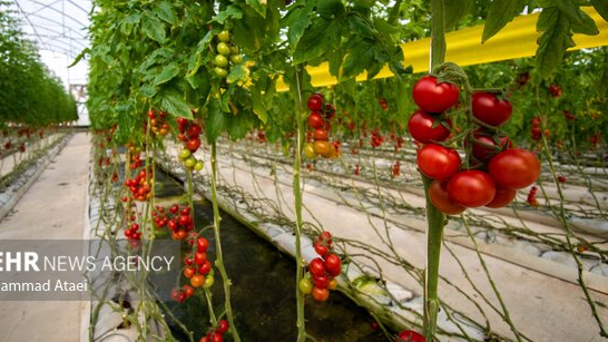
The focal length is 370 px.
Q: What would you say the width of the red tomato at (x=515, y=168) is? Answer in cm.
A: Approximately 3.8cm
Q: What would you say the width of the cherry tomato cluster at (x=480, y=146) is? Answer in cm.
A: Approximately 8.7cm
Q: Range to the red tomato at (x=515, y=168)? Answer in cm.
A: Approximately 27.5cm
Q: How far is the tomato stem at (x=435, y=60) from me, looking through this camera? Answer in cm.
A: Approximately 33.2cm
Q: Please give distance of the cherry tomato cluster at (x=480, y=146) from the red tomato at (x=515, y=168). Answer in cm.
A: Approximately 3.4cm
